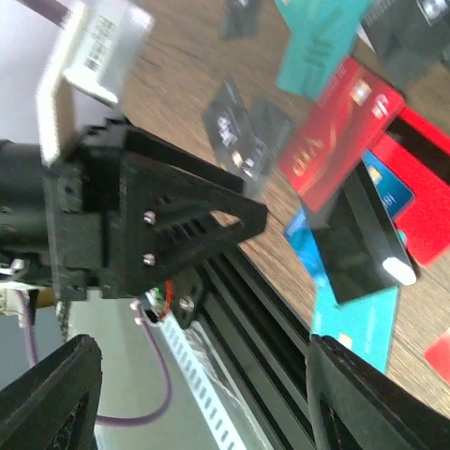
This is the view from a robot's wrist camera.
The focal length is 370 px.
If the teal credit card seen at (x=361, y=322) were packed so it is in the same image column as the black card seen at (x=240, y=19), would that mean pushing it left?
yes
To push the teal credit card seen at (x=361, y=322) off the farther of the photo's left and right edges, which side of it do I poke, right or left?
right
